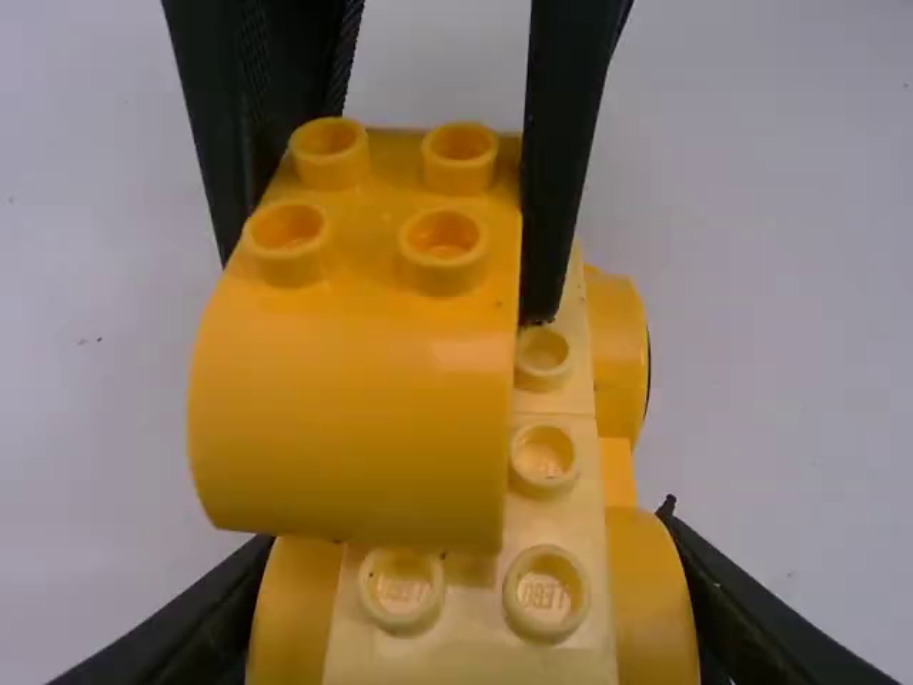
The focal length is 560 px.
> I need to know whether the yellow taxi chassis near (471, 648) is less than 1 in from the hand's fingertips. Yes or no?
No
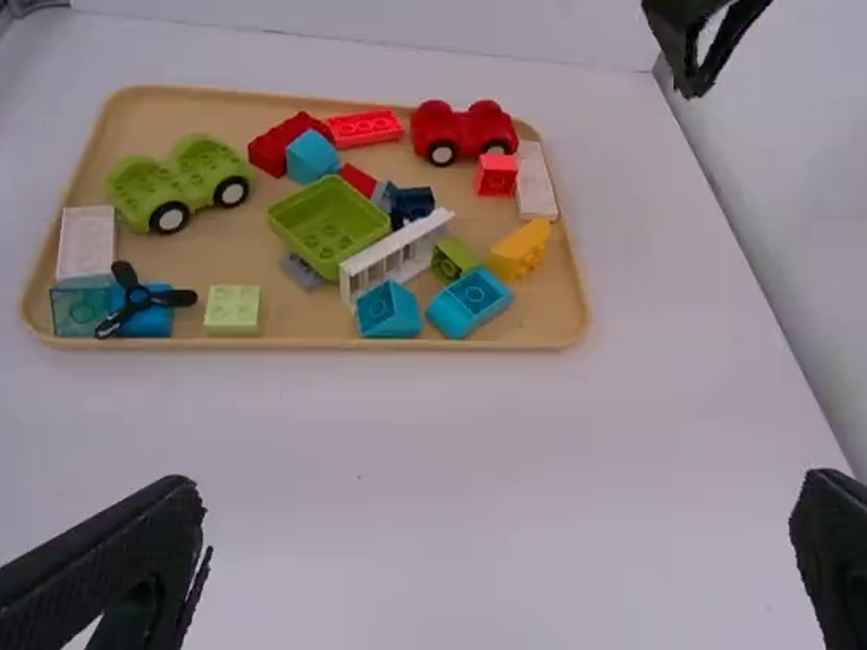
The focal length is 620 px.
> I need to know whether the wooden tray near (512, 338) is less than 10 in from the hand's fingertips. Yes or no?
No
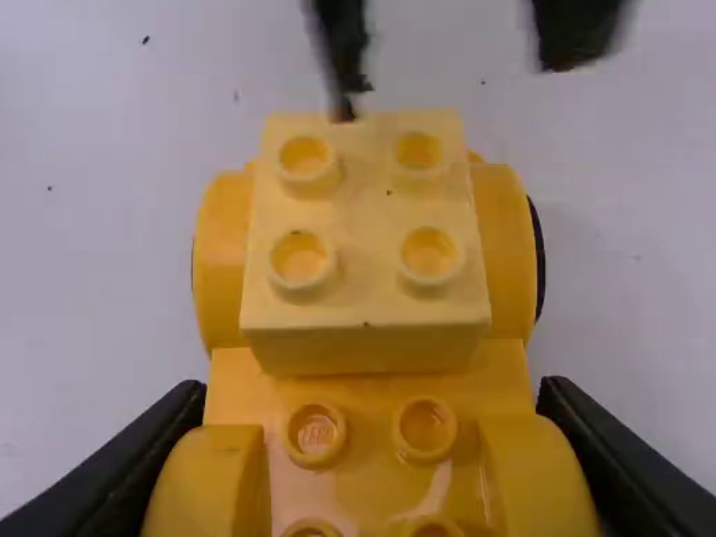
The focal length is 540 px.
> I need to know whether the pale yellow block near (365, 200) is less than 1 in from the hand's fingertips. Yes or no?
No
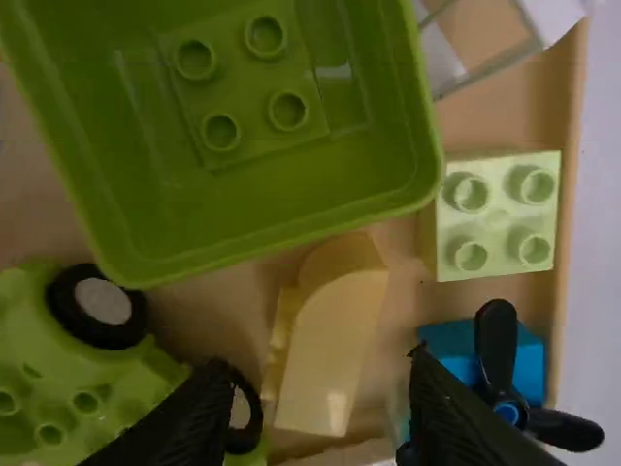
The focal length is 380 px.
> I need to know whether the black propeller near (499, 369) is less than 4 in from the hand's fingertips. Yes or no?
Yes
